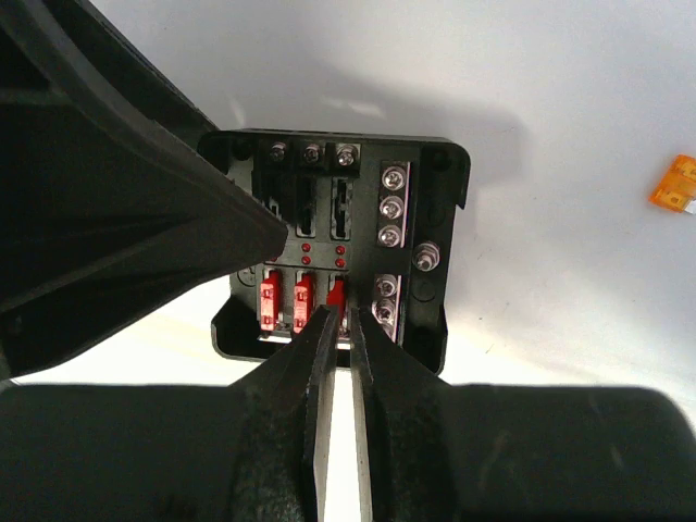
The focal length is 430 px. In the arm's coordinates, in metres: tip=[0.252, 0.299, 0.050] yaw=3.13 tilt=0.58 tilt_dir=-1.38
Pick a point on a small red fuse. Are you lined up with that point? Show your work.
Small red fuse: pixel (269, 288)
Where the gripper would land: (338, 306)
Error right in the image: about -0.027 m
Error up in the image: about 0.005 m
Image right, in the arm's axes = (cos(yaw), sin(yaw)) = (cos(3.13), sin(3.13)) = (-1.000, 0.012)
Image up, in the arm's axes = (-sin(yaw), cos(yaw)) = (-0.012, -1.000)
Move = error right * image right + error up * image up = -0.027 * (-1.000, 0.012) + 0.005 * (-0.012, -1.000) = (0.027, -0.005) m
Target = tip + move = (0.252, 0.299) + (0.027, -0.005) = (0.279, 0.294) m
Length of the move = sqrt(0.027^2 + (-0.005)^2) = 0.027 m
Lined up (within 0.02 m)? 0.027 >= 0.02, so no
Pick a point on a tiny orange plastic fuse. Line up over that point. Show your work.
Tiny orange plastic fuse: pixel (675, 193)
Where the gripper would land: (338, 306)
Error right in the image: about 0.124 m
Error up in the image: about 0.039 m
Image right, in the arm's axes = (cos(yaw), sin(yaw)) = (cos(3.13), sin(3.13)) = (-1.000, 0.012)
Image up, in the arm's axes = (-sin(yaw), cos(yaw)) = (-0.012, -1.000)
Move = error right * image right + error up * image up = 0.124 * (-1.000, 0.012) + 0.039 * (-0.012, -1.000) = (-0.124, -0.038) m
Target = tip + move = (0.252, 0.299) + (-0.124, -0.038) = (0.128, 0.261) m
Length of the move = sqrt((-0.124)^2 + (-0.038)^2) = 0.130 m
Lined up already (within 0.02 m)? 0.130 >= 0.02, so no
